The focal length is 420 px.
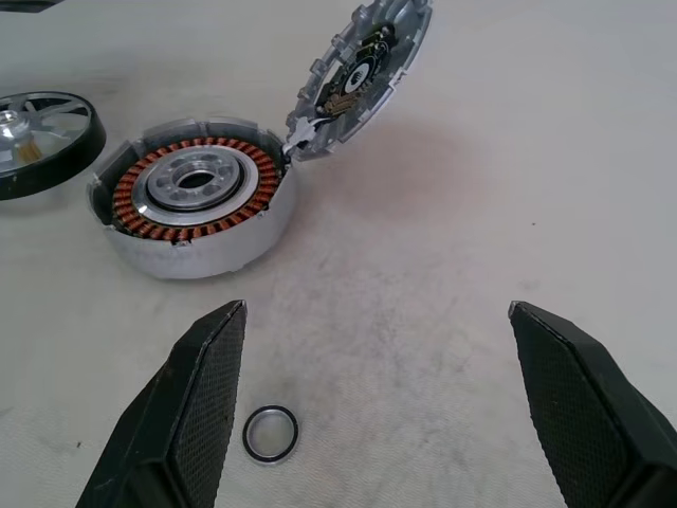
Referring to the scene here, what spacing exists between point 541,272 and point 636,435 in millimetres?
142

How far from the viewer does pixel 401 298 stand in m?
0.183

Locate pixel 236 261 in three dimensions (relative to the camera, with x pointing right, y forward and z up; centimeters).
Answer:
(-4.3, 18.1, -0.4)

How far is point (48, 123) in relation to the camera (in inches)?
9.56

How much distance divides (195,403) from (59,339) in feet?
0.446

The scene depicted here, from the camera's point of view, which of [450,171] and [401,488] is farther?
[450,171]

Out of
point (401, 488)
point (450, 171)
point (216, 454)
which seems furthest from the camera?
point (450, 171)

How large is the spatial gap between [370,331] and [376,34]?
5.33 inches

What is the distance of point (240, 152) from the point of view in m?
0.212

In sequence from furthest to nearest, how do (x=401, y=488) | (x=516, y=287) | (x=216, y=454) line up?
1. (x=516, y=287)
2. (x=401, y=488)
3. (x=216, y=454)

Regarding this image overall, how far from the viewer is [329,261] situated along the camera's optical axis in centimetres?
19.7

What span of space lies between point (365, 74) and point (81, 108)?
179mm

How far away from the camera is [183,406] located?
68mm

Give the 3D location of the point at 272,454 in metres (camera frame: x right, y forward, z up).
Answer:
(-0.022, 0.144, -0.070)

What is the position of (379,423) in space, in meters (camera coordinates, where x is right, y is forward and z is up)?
(0.016, 0.150, -0.061)

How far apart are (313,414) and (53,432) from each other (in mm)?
93

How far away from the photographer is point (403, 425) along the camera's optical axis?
0.149 m

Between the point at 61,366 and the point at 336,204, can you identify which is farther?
the point at 336,204

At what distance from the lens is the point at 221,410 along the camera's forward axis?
0.084 metres

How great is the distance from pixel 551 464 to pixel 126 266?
185 mm

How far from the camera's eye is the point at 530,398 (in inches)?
3.69

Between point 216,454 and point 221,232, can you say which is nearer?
point 216,454

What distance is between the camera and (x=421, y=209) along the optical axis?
0.221 m
